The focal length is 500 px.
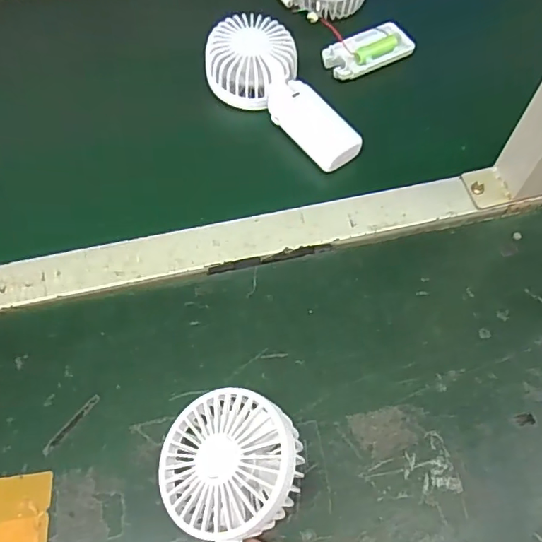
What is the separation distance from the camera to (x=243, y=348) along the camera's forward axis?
1.265ft

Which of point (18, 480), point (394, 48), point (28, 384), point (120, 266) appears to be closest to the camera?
point (18, 480)

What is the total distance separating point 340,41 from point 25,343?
41.6 cm

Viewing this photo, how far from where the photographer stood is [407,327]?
0.39 m

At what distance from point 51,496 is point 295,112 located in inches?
14.71

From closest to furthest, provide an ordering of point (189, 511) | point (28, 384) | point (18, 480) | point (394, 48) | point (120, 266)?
point (189, 511) → point (18, 480) → point (28, 384) → point (120, 266) → point (394, 48)

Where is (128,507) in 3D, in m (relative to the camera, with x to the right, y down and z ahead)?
(-0.095, 0.159, 0.327)

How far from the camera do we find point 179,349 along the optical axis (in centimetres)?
38.6

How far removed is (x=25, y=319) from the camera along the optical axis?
0.40 metres

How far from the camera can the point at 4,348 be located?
386mm

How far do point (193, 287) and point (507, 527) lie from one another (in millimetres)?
289

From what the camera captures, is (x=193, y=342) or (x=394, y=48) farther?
(x=394, y=48)

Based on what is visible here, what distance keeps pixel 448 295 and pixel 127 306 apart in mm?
260

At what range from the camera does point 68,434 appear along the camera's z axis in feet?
1.16

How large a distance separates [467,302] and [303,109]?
9.07 inches

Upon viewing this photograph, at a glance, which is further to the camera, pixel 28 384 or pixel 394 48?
pixel 394 48

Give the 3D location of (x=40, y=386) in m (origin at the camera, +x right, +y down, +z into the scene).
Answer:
(-0.169, 0.086, 0.370)

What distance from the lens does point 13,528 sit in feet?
1.05

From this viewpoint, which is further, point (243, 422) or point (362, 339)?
point (362, 339)

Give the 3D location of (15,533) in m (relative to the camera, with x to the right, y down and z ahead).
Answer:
(-0.165, 0.171, 0.318)

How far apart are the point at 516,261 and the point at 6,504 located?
0.43 m

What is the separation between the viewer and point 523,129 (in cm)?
41.0

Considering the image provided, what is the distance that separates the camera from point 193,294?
1.342ft
